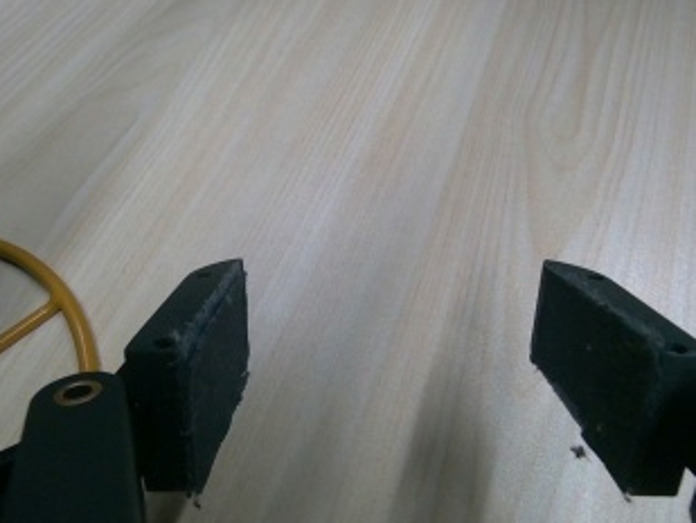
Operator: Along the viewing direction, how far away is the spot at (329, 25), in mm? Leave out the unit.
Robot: 217
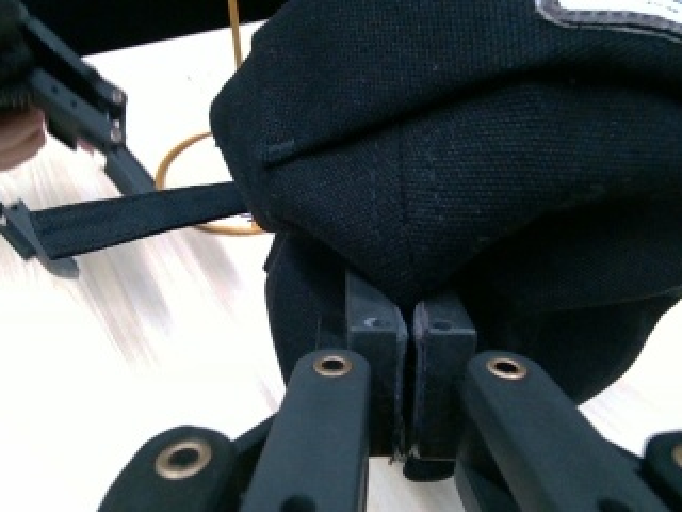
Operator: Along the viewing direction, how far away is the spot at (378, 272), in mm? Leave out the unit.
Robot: 83
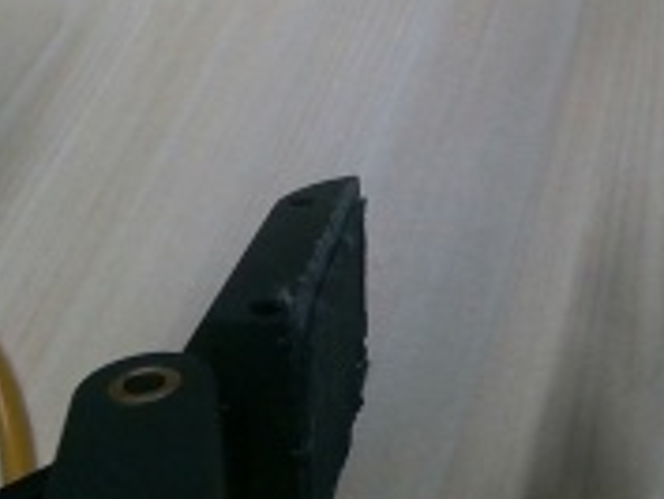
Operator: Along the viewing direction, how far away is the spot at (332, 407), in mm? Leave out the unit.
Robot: 88
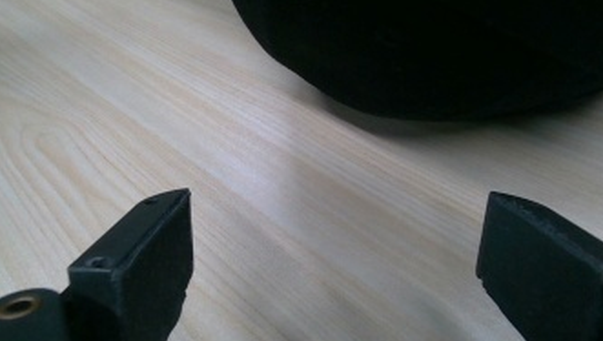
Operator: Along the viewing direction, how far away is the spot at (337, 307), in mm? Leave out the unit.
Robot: 121
